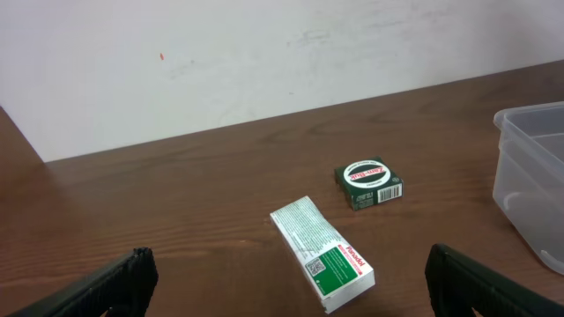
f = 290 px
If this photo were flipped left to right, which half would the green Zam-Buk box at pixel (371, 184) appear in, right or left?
left

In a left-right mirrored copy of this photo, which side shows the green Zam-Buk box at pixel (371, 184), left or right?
left

